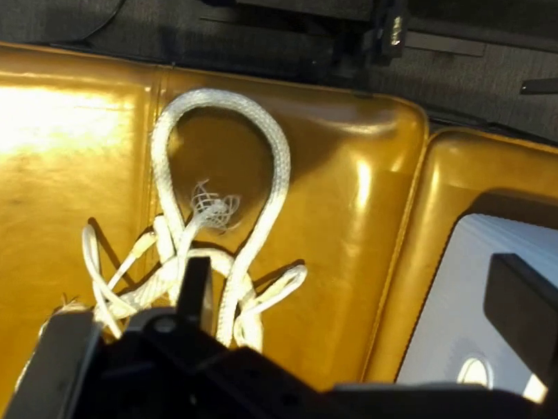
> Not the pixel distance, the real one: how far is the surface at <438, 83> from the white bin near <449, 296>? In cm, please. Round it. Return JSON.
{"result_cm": 87}
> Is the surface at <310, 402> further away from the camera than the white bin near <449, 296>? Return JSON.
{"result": false}
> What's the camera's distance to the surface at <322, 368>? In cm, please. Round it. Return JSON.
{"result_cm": 47}
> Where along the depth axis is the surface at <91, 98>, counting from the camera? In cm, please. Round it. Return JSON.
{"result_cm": 41}
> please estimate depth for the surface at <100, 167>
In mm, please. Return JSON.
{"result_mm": 422}
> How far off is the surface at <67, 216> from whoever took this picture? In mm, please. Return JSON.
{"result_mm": 428}
